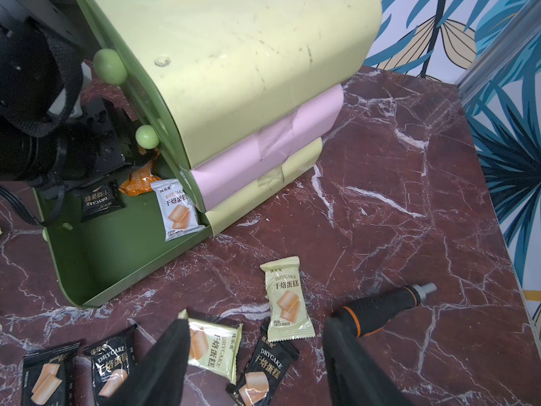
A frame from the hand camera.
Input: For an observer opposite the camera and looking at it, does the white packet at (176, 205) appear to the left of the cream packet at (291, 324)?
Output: No
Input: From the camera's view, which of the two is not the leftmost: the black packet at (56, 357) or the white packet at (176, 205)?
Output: The white packet
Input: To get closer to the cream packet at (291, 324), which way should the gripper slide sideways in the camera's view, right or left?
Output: Right
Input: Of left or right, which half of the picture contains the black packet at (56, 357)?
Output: Left
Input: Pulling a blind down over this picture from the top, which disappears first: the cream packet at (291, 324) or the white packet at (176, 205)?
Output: The white packet
